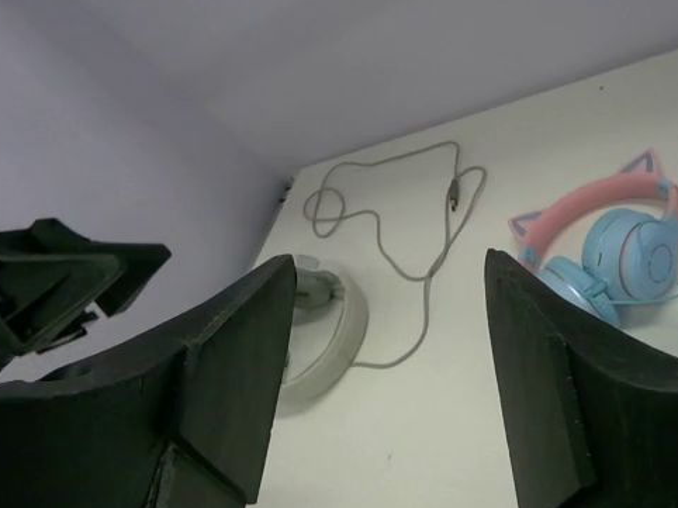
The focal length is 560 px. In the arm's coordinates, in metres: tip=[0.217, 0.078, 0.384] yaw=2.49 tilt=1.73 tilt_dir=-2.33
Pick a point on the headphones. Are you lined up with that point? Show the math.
Headphones: at (611, 251)
Where the gripper would land if lowered vertically: below the image
Offset right in the image ~ 0.012 m
Offset up in the image ~ 0.227 m
Image right, in the arm's axes = (cos(yaw), sin(yaw)) = (cos(2.49), sin(2.49)) = (-0.795, 0.606)
Image up, in the arm's axes = (-sin(yaw), cos(yaw)) = (-0.606, -0.795)
Move = offset right * image right + offset up * image up = 0.012 * (-0.795, 0.606) + 0.227 * (-0.606, -0.795) = (-0.147, -0.173) m
New position = tip + move = (0.217, 0.078) + (-0.147, -0.173) = (0.070, -0.095) m
Distance to move = sqrt((-0.147)**2 + (-0.173)**2) = 0.227 m
Lined up (within 0.02 m)? 0.227 >= 0.02, so no
